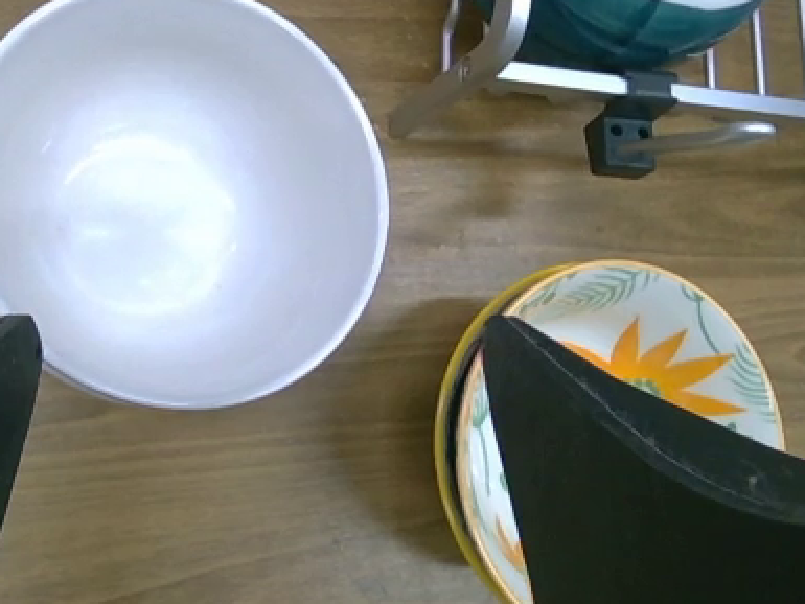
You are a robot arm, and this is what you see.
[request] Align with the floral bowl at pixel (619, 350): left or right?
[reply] Right.
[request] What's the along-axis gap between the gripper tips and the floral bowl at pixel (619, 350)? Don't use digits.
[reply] Seventy-seven millimetres.
